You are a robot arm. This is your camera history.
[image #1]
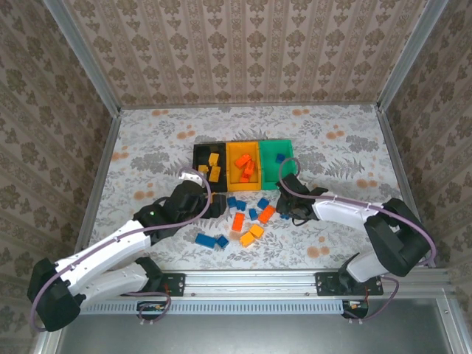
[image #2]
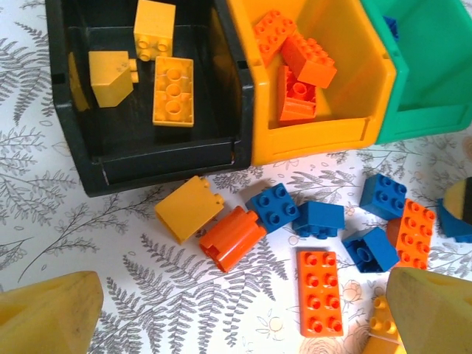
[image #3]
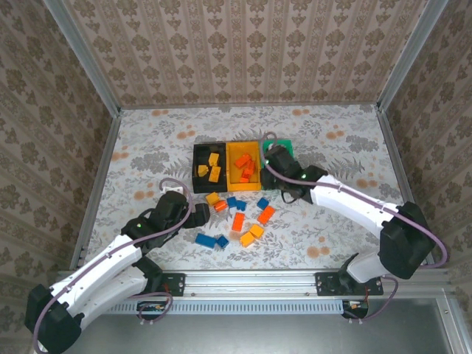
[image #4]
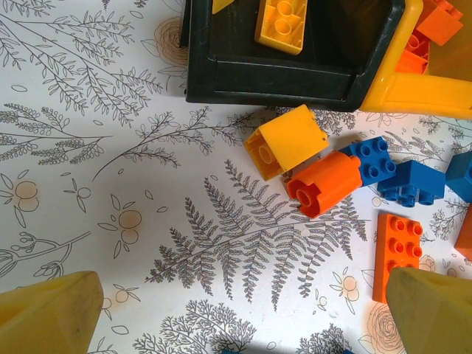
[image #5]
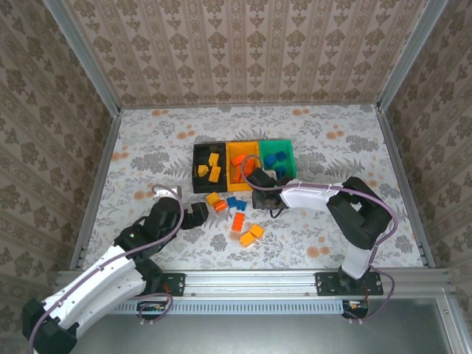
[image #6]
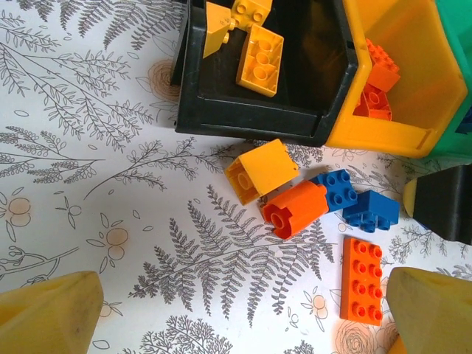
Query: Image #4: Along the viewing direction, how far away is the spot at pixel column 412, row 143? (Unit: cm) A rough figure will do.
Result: 25 cm
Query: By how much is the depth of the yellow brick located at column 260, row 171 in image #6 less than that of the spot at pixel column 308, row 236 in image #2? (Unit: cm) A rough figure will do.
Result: 4 cm
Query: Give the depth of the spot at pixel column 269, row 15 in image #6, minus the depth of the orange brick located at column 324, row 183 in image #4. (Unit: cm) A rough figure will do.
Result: 12 cm
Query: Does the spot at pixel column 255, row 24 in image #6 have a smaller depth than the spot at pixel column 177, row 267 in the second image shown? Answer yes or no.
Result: no
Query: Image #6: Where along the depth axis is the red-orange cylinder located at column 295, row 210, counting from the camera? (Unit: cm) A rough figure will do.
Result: 20 cm
